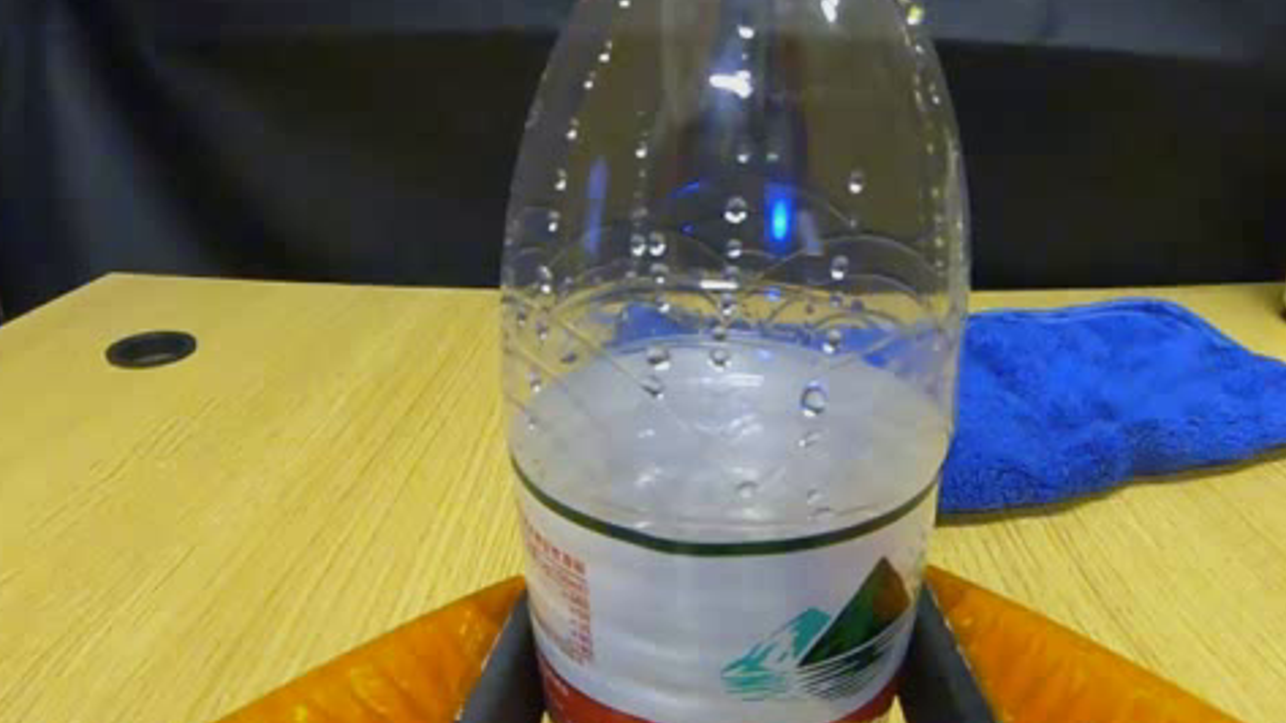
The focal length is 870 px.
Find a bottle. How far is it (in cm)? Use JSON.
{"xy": [735, 243], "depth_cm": 9.1}
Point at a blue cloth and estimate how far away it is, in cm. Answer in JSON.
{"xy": [1110, 392], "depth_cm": 30.3}
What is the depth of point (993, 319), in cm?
37.1
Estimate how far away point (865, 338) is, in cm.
9.6
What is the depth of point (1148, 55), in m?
0.493
